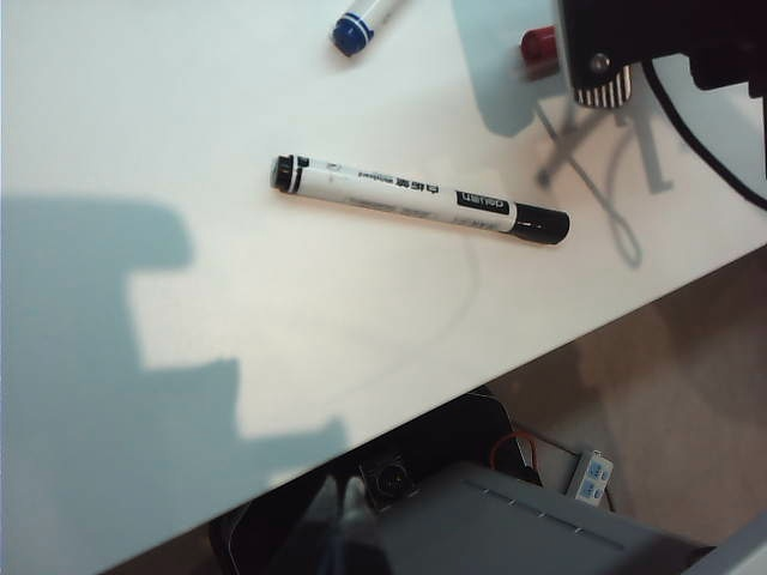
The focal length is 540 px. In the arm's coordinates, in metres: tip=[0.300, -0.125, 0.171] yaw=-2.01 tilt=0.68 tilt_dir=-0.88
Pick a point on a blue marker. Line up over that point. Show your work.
Blue marker: at (363, 18)
Going straight down, the gripper lands at: (259, 407)
Gap right in the picture ≈ 0.033 m
Gap up in the picture ≈ 0.167 m
Picture right, in the arm's axes = (cos(yaw), sin(yaw)) = (cos(-2.01), sin(-2.01)) = (-0.425, -0.905)
Picture up, in the arm's axes = (-sin(yaw), cos(yaw)) = (0.905, -0.425)
Move = gap right × picture right + gap up × picture up = 0.033 × (-0.425, -0.905) + 0.167 × (0.905, -0.425) = (0.137, -0.101) m
Target = tip + move = (0.300, -0.125) + (0.137, -0.101) = (0.437, -0.226) m
Distance to move = √(0.137² + (-0.101)²) = 0.170 m
Lined up already (within 0.02 m)? 0.170 ≥ 0.02, so no
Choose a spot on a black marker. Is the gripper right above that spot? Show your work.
Black marker: at (305, 176)
Going straight down, the gripper lands at: (259, 407)
Gap right in the picture ≈ 0.012 m
Gap up in the picture ≈ 0.096 m
Picture right, in the arm's axes = (cos(yaw), sin(yaw)) = (cos(-2.01), sin(-2.01)) = (-0.425, -0.905)
Picture up, in the arm's axes = (-sin(yaw), cos(yaw)) = (0.905, -0.425)
Move = gap right × picture right + gap up × picture up = 0.012 × (-0.425, -0.905) + 0.096 × (0.905, -0.425) = (0.082, -0.052) m
Target = tip + move = (0.300, -0.125) + (0.082, -0.052) = (0.382, -0.177) m
Distance to move = √(0.082² + (-0.052)²) = 0.097 m
Lined up (within 0.02 m)? 0.097 ≥ 0.02, so no
